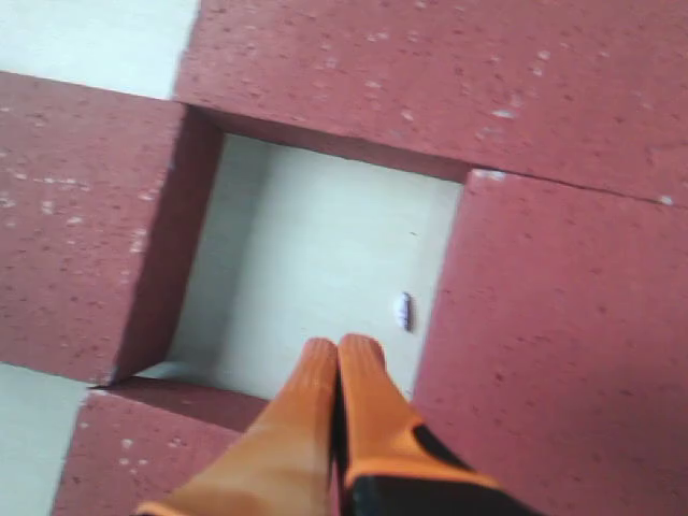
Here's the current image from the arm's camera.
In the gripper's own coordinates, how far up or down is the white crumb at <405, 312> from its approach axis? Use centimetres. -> 4.7 down
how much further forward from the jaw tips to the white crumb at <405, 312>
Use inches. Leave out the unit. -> 4.5
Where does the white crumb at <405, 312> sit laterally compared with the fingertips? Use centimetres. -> 3.1 to the right
